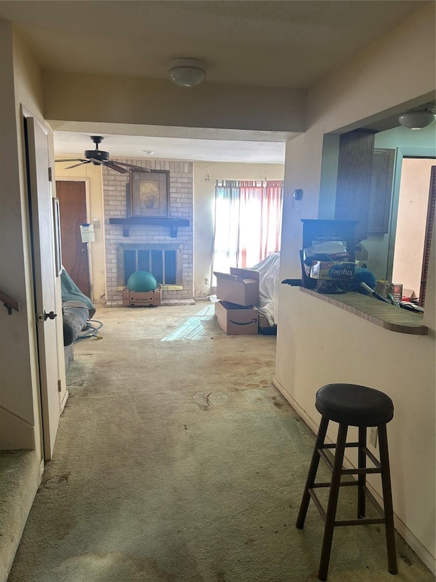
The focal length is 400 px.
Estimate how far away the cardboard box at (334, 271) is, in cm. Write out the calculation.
Edge pixels: (310, 271), (354, 271)
True size ≈ 25.0 cm
Size in the image = 354 - 310 = 44 px
Distance from the camera = focal length · true size / size in the image = 400 · 25.0 / 44 = 227.3 cm
